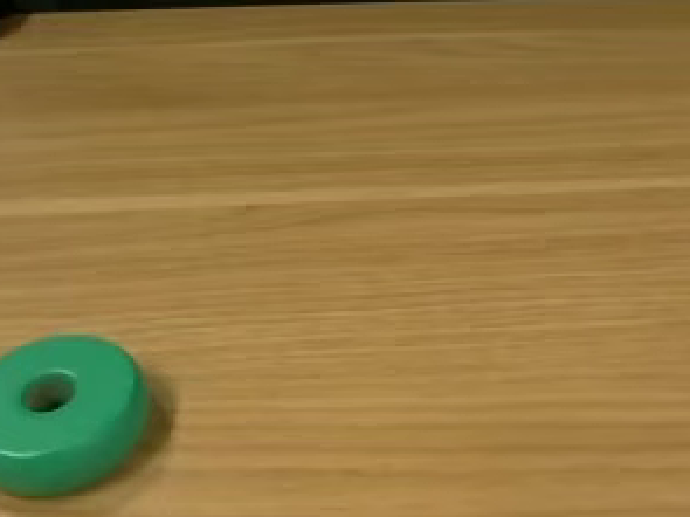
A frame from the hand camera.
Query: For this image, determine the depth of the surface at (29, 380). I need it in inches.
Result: 11.7
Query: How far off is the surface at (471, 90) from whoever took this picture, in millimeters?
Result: 496
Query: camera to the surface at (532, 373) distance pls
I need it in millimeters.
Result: 321
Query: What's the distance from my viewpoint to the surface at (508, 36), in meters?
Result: 0.551
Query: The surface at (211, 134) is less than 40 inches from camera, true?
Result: Yep.
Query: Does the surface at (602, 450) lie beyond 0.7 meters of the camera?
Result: Nope.
